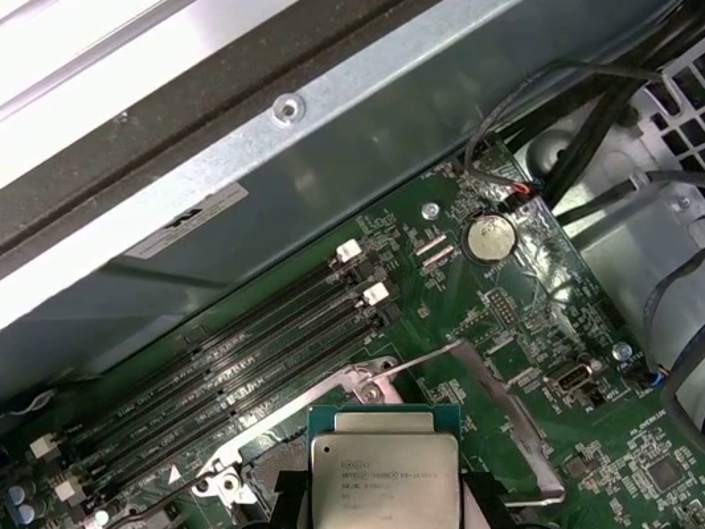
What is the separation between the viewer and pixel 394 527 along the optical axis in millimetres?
148

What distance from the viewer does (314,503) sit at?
0.490ft

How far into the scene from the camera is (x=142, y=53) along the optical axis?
0.260 m

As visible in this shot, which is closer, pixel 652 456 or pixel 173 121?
pixel 173 121

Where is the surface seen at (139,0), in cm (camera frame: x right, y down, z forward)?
(-10.7, -13.3, 26.1)

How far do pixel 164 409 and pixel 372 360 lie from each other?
9.2 cm

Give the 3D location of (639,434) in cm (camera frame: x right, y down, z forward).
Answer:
(12.1, 7.2, 22.0)

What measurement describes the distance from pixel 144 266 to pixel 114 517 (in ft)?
0.488

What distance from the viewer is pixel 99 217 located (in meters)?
0.080

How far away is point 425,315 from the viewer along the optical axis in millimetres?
225

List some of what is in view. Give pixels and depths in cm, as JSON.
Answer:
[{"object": "cpu cover", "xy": [520, 421], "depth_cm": 22.1}]

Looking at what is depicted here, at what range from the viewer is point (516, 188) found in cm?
21.6

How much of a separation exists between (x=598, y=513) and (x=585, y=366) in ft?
0.212

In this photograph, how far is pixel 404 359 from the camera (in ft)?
0.734

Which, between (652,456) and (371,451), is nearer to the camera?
(371,451)

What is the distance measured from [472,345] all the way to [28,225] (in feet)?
0.594

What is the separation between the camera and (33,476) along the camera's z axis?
22.2cm
